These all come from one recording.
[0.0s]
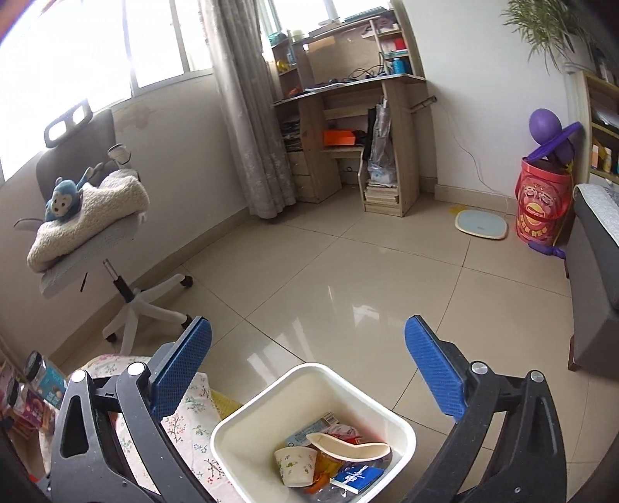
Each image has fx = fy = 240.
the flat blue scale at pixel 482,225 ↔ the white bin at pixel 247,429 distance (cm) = 118.2
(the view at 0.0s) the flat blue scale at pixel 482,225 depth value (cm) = 91.1
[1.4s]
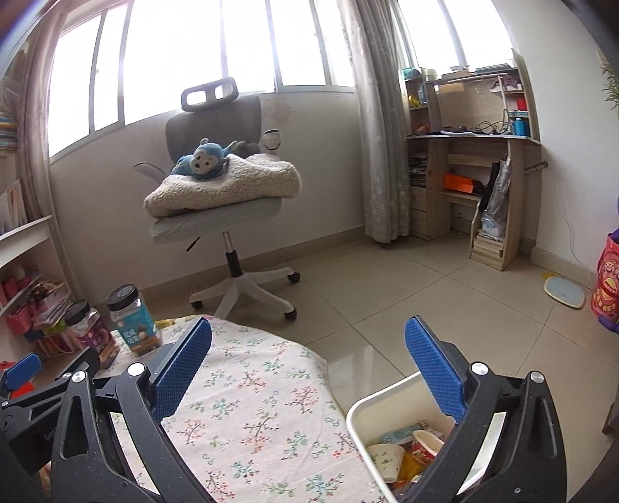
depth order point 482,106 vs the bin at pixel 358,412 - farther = point 482,106
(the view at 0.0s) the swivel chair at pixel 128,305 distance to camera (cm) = 78.8
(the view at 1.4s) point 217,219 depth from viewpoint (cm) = 70.3
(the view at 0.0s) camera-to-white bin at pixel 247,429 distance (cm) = 29.2
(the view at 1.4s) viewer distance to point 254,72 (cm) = 113.4
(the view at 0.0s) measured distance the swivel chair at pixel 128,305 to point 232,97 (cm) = 113.9
